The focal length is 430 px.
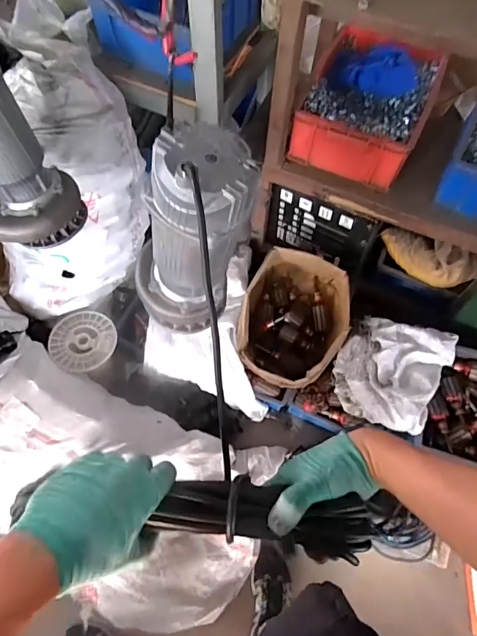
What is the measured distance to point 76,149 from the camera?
3.325 feet

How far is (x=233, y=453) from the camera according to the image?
52.79 inches

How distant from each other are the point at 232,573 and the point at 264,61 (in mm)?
1419

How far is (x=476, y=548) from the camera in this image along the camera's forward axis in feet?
1.159

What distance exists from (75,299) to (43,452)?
479 millimetres

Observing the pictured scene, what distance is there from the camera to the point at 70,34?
3.564ft

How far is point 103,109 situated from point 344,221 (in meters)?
0.697

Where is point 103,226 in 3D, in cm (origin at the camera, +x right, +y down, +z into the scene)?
(-36.3, -24.6, 114.9)

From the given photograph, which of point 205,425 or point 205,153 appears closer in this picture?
point 205,153

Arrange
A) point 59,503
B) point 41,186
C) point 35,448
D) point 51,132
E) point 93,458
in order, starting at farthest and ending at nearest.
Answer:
point 35,448, point 51,132, point 41,186, point 93,458, point 59,503

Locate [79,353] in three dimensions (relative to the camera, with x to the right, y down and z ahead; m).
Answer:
(-0.490, 0.111, 1.317)

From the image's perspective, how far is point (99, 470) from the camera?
396mm

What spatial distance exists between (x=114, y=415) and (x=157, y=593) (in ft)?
1.619

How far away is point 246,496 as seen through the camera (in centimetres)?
45.0

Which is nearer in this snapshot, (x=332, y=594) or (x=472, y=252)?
(x=332, y=594)

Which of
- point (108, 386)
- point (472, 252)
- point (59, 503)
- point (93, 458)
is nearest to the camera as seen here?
point (59, 503)

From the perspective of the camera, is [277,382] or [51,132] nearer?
[51,132]

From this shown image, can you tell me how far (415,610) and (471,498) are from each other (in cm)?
130.8

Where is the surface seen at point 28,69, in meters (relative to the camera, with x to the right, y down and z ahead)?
(-0.450, -0.531, 0.911)

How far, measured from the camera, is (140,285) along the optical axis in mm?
737

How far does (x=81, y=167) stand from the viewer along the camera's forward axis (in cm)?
103.6

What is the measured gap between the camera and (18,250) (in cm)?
123.0

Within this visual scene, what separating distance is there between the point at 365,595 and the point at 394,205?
4.044 ft
